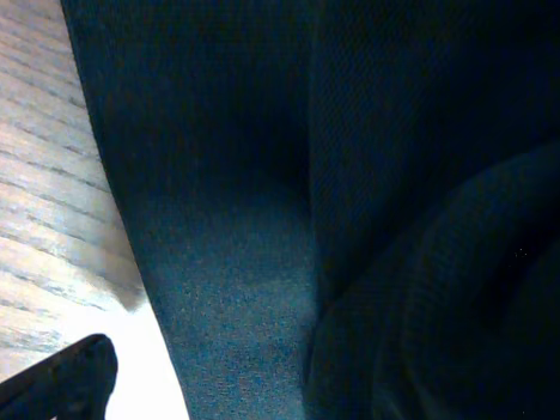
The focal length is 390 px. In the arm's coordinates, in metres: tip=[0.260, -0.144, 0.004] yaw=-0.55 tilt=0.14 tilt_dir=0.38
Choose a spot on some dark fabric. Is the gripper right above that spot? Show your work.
Dark fabric: at (390, 162)
Spot straight below the gripper: (291, 319)
Gap right in the image: about 0.024 m
Gap up in the image: about 0.045 m
Image right, in the arm's axes = (cos(yaw), sin(yaw)) = (cos(-0.55), sin(-0.55)) = (0.853, -0.523)
Image up, in the arm's axes = (-sin(yaw), cos(yaw)) = (0.523, 0.853)
Move = gap right * image right + gap up * image up = 0.024 * (0.853, -0.523) + 0.045 * (0.523, 0.853) = (0.044, 0.026) m
New position = tip + move = (0.260, -0.144) + (0.044, 0.026) = (0.304, -0.118) m
Distance to move = sqrt(0.044^2 + 0.026^2) = 0.051 m
Lined up (within 0.02 m)? 0.051 >= 0.02, so no
